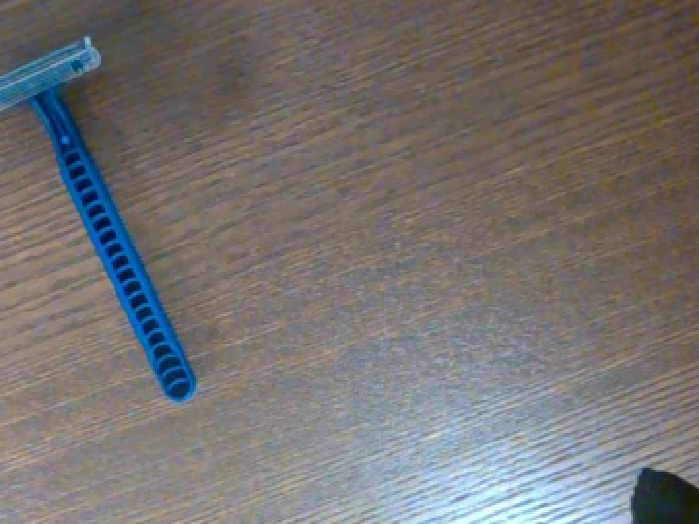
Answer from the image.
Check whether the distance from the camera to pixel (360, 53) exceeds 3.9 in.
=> Yes
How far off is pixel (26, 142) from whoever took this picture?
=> 7.9 in or so.
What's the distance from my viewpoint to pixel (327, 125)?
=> Estimated at 8.3 in.
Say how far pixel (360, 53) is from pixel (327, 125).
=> 1.0 in or so.
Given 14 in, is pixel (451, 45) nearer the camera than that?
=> Yes
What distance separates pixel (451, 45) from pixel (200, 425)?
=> About 6.0 in apart.
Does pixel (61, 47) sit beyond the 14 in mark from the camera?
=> No
